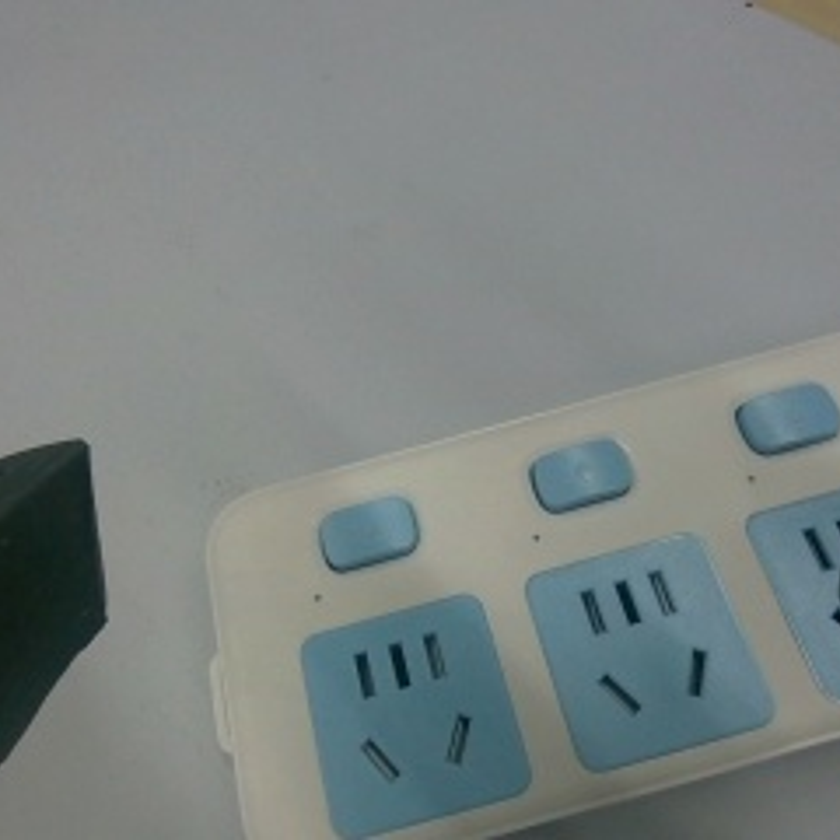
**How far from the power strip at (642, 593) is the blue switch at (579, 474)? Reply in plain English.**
About 2.4cm, straight-line.

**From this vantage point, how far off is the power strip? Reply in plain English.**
The camera is 13.5cm from the power strip.

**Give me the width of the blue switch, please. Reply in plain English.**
Somewhere near 1.1cm.

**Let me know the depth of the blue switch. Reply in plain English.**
It's 14.4cm away.

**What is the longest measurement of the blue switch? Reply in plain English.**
It's 1.9cm long.

